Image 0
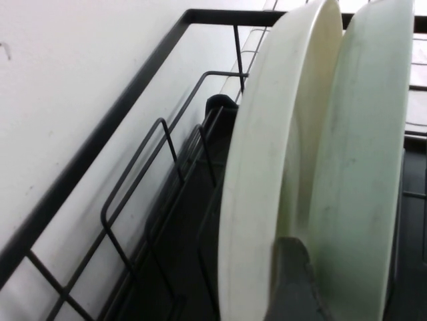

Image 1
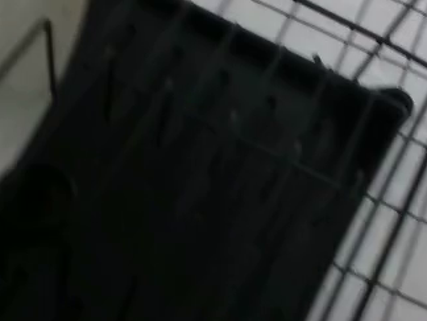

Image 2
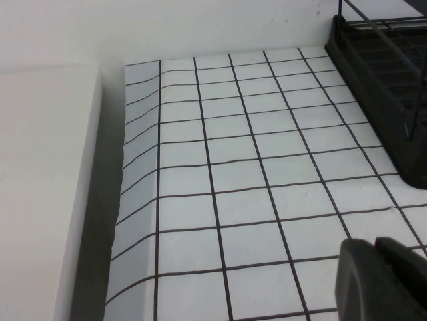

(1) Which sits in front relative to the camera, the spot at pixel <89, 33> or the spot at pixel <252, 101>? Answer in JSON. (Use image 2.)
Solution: {"value": "spot at pixel <252, 101>"}
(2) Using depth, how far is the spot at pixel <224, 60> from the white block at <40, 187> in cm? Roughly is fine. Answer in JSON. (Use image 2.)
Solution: {"value_cm": 28}
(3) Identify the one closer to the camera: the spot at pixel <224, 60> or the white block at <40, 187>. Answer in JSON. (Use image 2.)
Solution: {"value": "white block at <40, 187>"}
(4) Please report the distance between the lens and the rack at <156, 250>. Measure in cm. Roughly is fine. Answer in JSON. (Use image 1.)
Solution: {"value_cm": 42}
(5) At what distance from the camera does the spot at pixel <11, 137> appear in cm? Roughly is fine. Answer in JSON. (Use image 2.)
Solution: {"value_cm": 44}
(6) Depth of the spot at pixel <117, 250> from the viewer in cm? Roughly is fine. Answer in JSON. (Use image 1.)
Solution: {"value_cm": 41}
